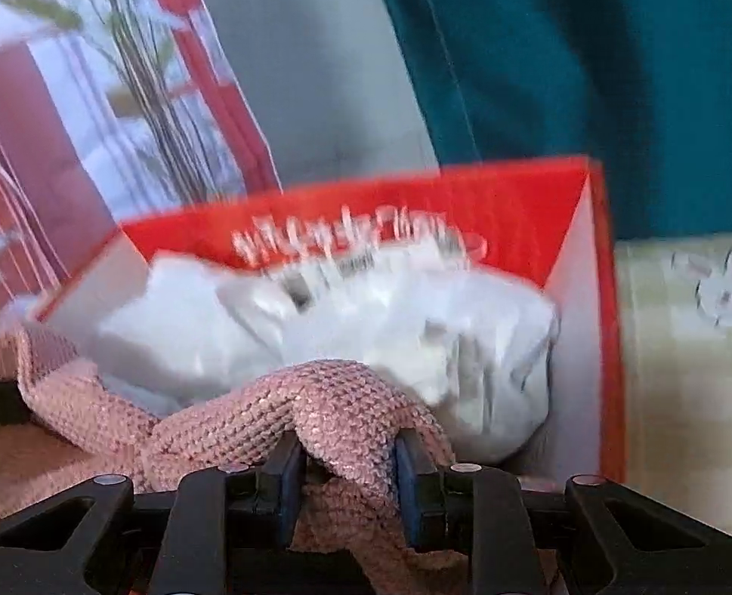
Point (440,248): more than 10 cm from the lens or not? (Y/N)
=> Y.
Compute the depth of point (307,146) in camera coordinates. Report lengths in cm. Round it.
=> 210 cm.
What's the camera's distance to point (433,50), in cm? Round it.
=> 37 cm.
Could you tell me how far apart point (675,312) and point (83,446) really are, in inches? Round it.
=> 13 in.
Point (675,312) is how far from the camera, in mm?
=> 326 mm.
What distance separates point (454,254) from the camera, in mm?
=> 297 mm.
